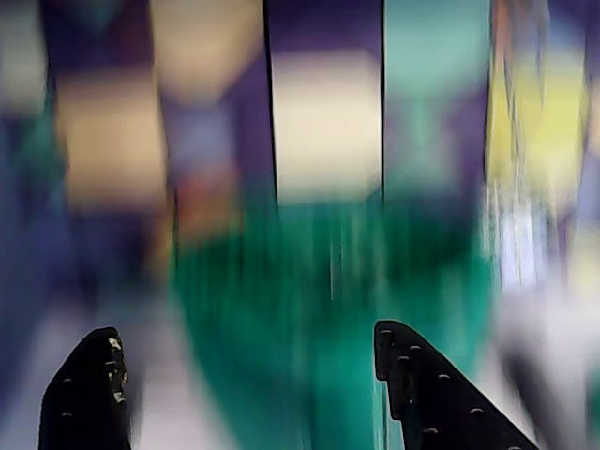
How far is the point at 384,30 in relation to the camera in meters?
0.29

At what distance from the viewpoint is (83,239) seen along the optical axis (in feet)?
1.03

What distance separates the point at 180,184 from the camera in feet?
1.03

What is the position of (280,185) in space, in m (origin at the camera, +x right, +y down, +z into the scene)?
(-0.021, -0.019, 0.316)

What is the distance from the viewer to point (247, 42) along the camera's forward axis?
0.953 ft

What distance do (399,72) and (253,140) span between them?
0.08m

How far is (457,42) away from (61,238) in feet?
0.73

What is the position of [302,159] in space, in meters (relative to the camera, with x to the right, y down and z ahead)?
(-0.010, -0.031, 0.314)

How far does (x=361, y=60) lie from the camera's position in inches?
11.76

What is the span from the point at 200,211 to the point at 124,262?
0.05 metres

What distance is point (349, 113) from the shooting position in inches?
12.14

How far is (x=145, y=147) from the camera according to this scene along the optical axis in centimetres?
30.4

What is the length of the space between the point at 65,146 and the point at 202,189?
7.2 centimetres

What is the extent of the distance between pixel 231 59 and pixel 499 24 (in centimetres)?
13.3

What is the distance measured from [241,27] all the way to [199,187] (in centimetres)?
8.2

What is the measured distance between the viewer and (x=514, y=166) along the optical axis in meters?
0.33

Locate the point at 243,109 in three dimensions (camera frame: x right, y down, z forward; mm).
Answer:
(-38, -55, 302)

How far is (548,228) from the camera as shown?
0.34m
